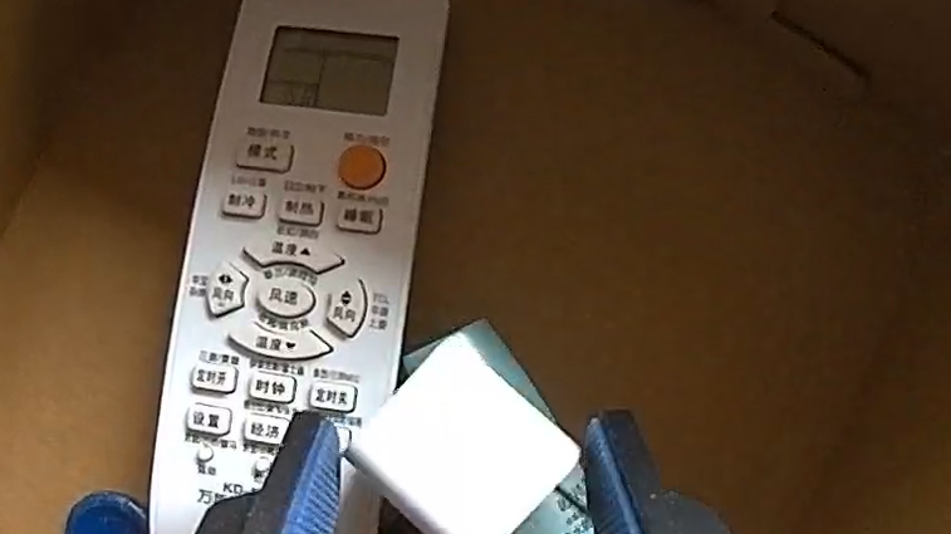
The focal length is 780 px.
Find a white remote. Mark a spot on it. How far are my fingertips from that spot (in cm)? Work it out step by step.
Where the fingertips would meet: pixel (472, 447), depth ≈ 12.9 cm
White remote: pixel (294, 283), depth ≈ 14.9 cm
Forward = object depth - fingertip depth = 14.9 - 12.9 = 2.0 cm
Right of the fingertips ≈ -3.5 cm
Down from the fingertips ≈ -2.7 cm
Total distance = √(forward² + right² + down²) = √(2.0² + (-3.5)² + (-2.7)²) = 4.9 cm
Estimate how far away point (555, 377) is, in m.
0.17
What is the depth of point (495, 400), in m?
0.12
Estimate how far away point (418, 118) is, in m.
0.16
